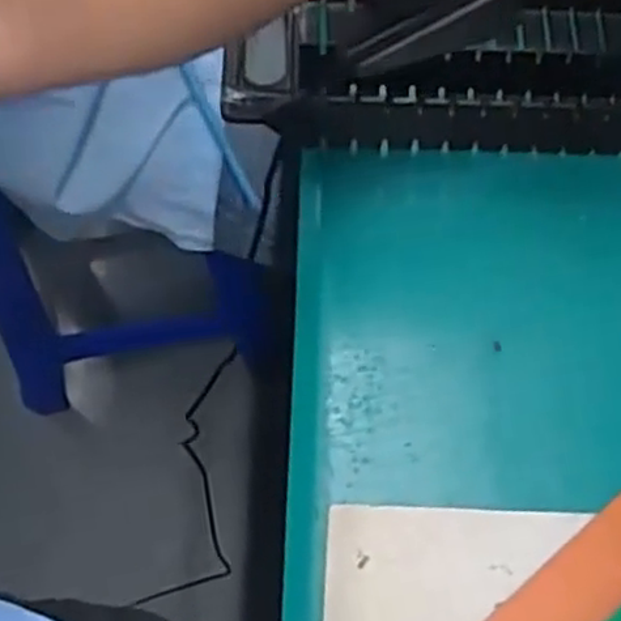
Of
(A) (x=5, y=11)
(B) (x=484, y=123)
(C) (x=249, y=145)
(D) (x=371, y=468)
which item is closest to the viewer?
(A) (x=5, y=11)

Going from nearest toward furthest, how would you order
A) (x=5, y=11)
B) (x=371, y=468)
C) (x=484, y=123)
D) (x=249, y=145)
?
(x=5, y=11)
(x=371, y=468)
(x=484, y=123)
(x=249, y=145)

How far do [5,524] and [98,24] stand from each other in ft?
2.995

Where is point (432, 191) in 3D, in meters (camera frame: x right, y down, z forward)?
(0.062, -0.060, 0.443)

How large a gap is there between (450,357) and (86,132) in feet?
1.383

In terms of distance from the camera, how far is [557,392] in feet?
1.261

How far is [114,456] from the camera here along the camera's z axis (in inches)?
44.97

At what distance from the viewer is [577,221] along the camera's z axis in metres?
0.428

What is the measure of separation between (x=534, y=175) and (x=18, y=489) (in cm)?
89.8

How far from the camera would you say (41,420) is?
1169 mm

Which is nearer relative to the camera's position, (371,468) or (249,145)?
(371,468)

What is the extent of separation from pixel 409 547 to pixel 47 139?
47.3 centimetres

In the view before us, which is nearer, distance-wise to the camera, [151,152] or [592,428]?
[592,428]

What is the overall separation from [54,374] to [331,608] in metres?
0.890

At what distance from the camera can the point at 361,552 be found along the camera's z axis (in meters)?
0.348

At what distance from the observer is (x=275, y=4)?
0.351 metres

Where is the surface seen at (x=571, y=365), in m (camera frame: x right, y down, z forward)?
(0.121, 0.025, 0.391)

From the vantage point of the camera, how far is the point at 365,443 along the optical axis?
375 millimetres

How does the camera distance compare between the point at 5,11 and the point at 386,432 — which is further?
the point at 386,432

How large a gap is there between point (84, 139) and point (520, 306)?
0.423m

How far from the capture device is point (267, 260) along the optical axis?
791 mm

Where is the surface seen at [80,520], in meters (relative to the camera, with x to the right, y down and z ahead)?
(-0.285, 0.265, 1.110)

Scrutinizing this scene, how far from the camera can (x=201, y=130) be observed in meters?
0.713
